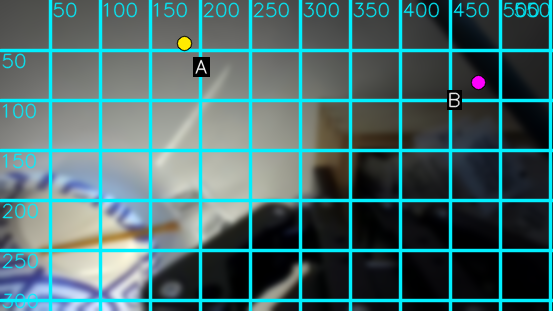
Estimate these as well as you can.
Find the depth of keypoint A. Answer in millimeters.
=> 208 millimetres
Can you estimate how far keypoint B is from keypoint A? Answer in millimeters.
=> 199 millimetres
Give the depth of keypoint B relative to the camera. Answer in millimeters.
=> 229 millimetres
